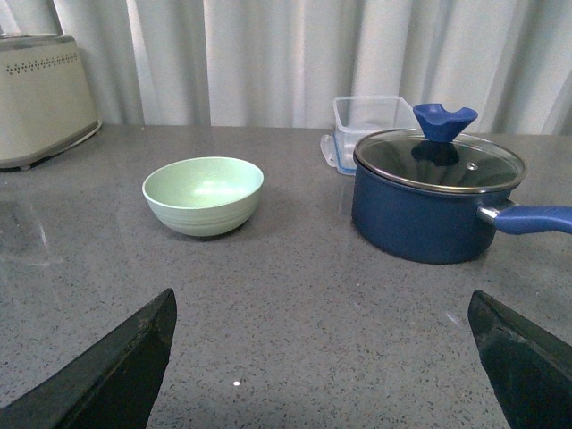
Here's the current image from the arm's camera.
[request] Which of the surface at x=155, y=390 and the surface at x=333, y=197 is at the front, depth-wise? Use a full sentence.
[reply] Weighing the surface at x=155, y=390 against the surface at x=333, y=197 for camera distance, the nearer is the surface at x=155, y=390.
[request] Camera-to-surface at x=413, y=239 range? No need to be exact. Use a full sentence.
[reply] In camera coordinates, the surface at x=413, y=239 has a depth of 0.34 metres.
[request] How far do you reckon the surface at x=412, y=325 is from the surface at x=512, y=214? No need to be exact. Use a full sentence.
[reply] The vector from the surface at x=412, y=325 to the surface at x=512, y=214 has a length of 0.12 metres.
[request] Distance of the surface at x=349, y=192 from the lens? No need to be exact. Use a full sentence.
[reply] The range from the camera to the surface at x=349, y=192 is 0.49 metres.
